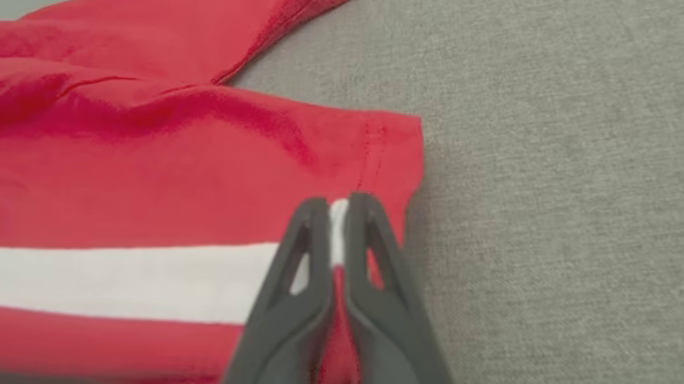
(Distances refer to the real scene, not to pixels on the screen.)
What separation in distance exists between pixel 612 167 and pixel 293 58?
0.480ft

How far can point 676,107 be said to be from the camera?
18.2 cm

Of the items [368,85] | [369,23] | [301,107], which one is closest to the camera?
[301,107]

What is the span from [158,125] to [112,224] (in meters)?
0.047

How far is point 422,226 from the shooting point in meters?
0.177

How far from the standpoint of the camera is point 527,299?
15.2 centimetres

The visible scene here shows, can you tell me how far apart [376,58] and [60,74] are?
13.1 cm

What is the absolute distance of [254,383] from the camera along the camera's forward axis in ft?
0.220

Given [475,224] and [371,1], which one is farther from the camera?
[371,1]

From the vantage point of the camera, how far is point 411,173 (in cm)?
17.9

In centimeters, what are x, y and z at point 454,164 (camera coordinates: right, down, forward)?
(3.5, -0.9, 18.9)

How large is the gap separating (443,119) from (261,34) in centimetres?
11.2

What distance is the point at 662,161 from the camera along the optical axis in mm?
169

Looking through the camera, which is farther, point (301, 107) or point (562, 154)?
point (301, 107)

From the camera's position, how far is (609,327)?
0.142m

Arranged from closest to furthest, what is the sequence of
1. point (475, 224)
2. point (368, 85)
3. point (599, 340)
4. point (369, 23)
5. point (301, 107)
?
1. point (599, 340)
2. point (475, 224)
3. point (301, 107)
4. point (368, 85)
5. point (369, 23)

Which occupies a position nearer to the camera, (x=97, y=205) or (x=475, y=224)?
(x=475, y=224)

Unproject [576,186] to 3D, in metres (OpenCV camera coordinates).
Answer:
(0.066, -0.002, 0.171)

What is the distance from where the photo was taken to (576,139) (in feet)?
0.601

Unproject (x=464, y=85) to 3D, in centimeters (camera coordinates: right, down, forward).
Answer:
(4.4, -3.8, 21.6)

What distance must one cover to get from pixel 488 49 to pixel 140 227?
14.2cm

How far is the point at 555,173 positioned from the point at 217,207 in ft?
0.342

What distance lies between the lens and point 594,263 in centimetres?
15.4
